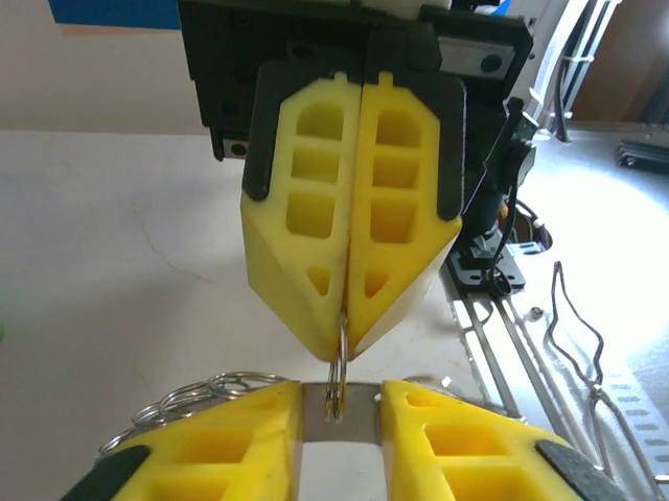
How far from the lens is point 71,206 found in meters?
0.46

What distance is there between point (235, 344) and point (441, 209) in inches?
10.82

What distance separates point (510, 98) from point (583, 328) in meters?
0.21

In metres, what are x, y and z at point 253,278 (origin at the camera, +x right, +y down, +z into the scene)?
(-0.020, 0.007, 0.100)

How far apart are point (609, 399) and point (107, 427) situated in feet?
1.20

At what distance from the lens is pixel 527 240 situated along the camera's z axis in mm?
468

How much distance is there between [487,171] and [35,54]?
0.67m

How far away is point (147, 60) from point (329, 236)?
2.197ft

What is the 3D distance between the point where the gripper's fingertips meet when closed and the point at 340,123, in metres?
0.07

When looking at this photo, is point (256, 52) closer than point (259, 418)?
No

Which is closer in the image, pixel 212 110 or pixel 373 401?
pixel 373 401

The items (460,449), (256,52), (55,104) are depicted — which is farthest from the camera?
(55,104)

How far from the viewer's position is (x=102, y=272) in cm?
38.3

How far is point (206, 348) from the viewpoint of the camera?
0.33 metres

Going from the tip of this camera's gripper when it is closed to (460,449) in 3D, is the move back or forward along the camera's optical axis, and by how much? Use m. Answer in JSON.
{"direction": "back", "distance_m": 0.021}

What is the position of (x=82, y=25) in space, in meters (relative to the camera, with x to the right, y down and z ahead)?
(-0.368, -0.327, 0.592)

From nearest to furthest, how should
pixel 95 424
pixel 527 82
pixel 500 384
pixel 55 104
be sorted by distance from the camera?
pixel 95 424
pixel 500 384
pixel 527 82
pixel 55 104

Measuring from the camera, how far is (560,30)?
0.34 metres

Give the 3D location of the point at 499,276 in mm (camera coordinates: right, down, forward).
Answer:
(160, 26, 399)

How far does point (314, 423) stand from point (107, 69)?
0.71m

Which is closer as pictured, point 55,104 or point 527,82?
point 527,82

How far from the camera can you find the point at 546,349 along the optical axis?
0.35m

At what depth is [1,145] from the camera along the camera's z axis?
0.56 metres

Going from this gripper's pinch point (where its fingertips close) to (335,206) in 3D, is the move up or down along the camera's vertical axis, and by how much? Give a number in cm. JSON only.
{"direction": "up", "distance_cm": 4.5}

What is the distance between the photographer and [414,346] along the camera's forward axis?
342 millimetres

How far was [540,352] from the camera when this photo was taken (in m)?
0.34

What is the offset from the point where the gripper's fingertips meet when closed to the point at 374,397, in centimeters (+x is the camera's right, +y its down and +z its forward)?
(0.8, -0.1, 0.2)
